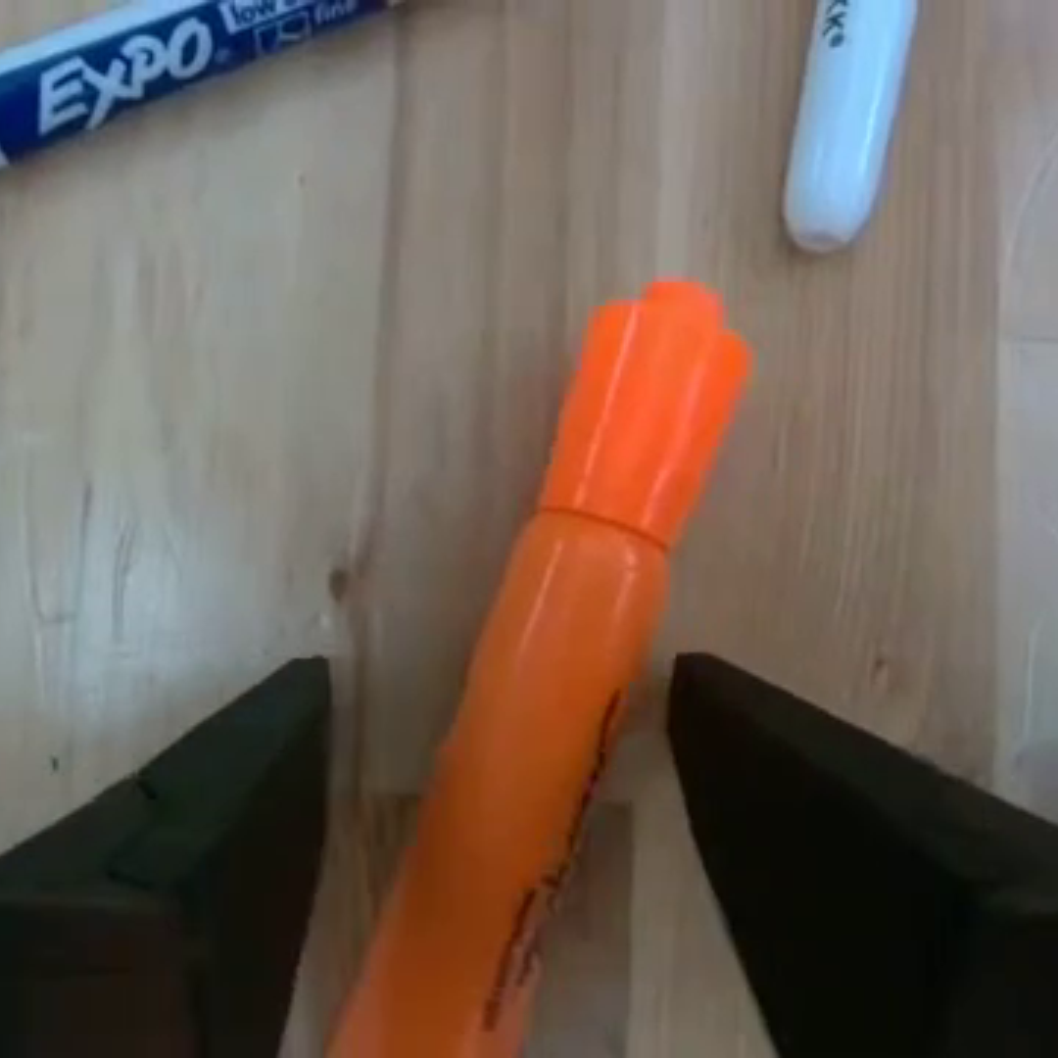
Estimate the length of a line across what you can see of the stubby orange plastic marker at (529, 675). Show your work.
Physical size: about 1.6 cm
Endpoints: (471, 655), (623, 709)
Size in the image = sqrt((623 - 471)^2 + (709 - 655)^2) = 161 px
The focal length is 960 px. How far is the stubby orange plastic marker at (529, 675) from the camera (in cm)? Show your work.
Depth = focal length * physical size / size in the image = 960 * 1.6 / 161 = 9.5 cm
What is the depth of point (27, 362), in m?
0.110
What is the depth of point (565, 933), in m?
0.108
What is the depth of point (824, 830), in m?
0.074
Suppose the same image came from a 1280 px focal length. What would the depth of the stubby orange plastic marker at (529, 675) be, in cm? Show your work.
Depth = focal length * physical size / size in the image = 1280 * 1.6 / 161 = 12.7 cm
